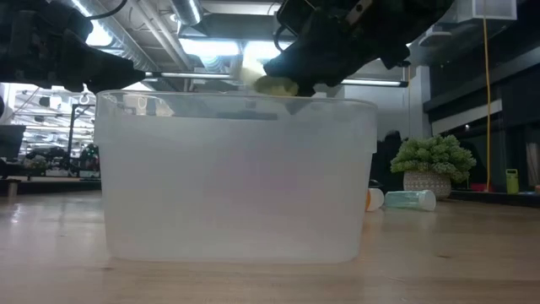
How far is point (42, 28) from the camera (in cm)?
33.0
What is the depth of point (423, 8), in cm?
32.7
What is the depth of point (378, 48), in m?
0.313
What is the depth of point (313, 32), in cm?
26.4
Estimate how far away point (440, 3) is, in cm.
32.6
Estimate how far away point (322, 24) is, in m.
0.261
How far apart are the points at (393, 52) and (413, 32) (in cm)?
3.7
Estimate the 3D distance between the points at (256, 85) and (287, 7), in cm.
11.1
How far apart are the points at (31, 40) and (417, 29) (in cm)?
44.9
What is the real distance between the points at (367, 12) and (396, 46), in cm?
13.0
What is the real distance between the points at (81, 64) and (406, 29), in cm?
42.4
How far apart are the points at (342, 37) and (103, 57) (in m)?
0.304
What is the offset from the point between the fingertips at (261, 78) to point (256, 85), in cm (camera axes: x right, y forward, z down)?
-0.5, 1.2, 0.4
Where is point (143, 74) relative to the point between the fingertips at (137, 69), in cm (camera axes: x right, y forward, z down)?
-0.1, 1.8, 0.2
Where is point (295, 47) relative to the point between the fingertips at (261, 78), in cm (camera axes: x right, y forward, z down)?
3.2, -0.7, -2.8
